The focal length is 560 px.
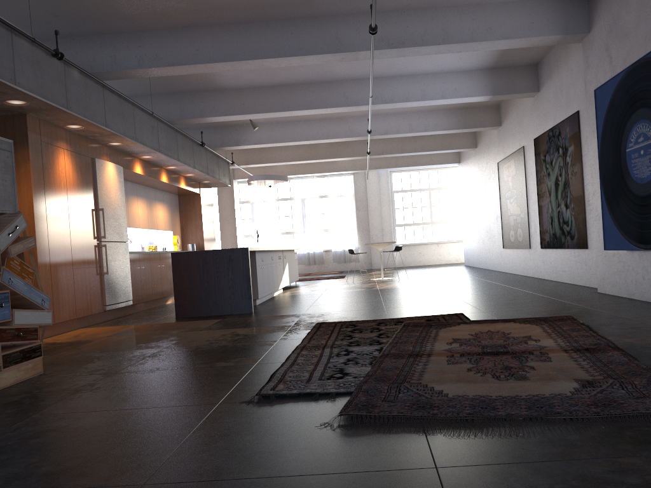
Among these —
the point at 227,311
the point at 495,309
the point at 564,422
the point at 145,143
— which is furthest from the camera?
the point at 145,143

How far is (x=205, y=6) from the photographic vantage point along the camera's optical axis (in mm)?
6987

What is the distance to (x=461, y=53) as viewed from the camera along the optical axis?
942 centimetres

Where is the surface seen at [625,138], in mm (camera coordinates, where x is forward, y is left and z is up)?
(6651, -3257, 1389)

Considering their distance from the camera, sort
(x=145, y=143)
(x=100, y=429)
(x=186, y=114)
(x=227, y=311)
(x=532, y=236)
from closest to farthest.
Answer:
(x=100, y=429) → (x=227, y=311) → (x=145, y=143) → (x=186, y=114) → (x=532, y=236)

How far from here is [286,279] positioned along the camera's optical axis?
12660 millimetres

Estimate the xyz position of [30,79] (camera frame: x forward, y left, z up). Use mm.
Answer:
(6009, 3403, 1892)

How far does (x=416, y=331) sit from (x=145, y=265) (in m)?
6.47

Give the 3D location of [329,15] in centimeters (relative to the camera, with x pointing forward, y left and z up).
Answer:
(753, 27, 322)

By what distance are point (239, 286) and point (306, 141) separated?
613 centimetres

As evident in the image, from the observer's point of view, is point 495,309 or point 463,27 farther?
point 463,27

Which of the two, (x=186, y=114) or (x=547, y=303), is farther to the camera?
(x=186, y=114)

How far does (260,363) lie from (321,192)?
59.0 feet

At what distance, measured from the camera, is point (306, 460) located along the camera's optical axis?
7.35 feet

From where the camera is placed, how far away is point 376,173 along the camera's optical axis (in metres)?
21.7

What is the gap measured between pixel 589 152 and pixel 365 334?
4.55 meters

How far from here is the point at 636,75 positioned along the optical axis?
6.28 metres

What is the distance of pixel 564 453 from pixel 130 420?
2173 mm

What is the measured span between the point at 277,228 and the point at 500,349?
1854 centimetres

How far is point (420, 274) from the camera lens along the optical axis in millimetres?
15323

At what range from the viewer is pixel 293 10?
7293 mm

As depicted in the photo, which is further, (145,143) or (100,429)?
(145,143)

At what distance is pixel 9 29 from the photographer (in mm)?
5700
